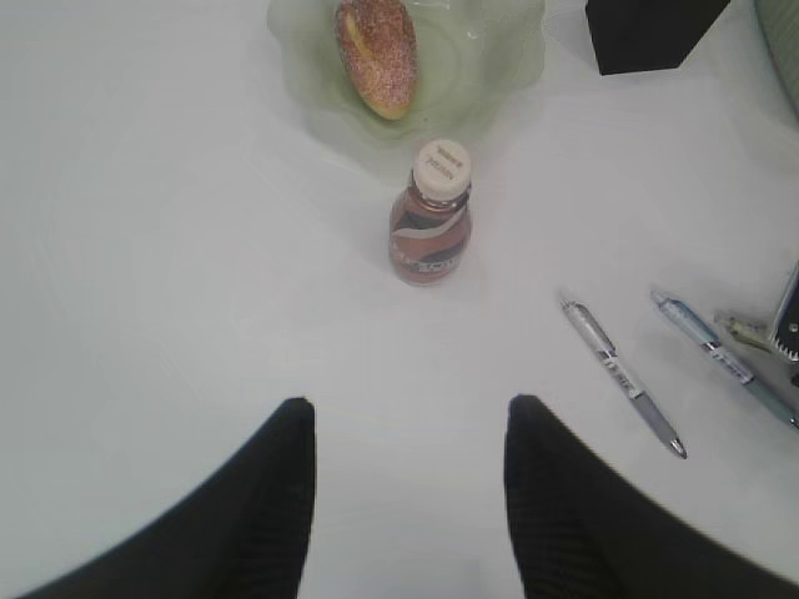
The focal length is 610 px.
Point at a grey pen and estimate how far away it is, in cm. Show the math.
Pixel: (578, 315)
Edges: (565, 297), (684, 457)
Size in the image = √((684 - 565)² + (457 - 297)²) = 199 px
Actual size ≈ 14.3 cm
Depth = focal length · actual size / size in the image = 610 · 14.3 / 199 = 43.8 cm
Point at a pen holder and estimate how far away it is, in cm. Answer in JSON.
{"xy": [637, 34], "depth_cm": 48.7}
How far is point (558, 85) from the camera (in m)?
0.533
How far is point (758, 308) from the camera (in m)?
0.486
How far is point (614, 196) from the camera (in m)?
0.508
